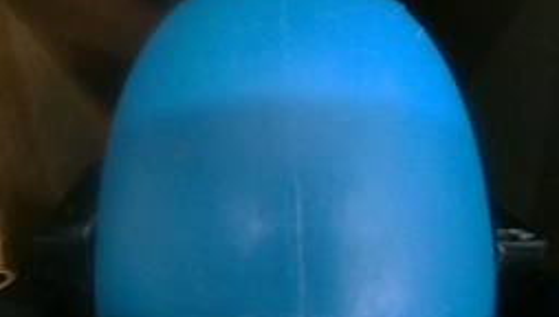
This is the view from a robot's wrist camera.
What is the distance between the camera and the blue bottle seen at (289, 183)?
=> 6.7 centimetres
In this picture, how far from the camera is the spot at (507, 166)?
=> 9.5 centimetres
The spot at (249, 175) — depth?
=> 6.7 centimetres
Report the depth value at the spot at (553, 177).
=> 8.8 centimetres
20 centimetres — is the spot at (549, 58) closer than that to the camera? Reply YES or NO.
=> YES
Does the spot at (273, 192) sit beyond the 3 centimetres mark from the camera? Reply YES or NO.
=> YES
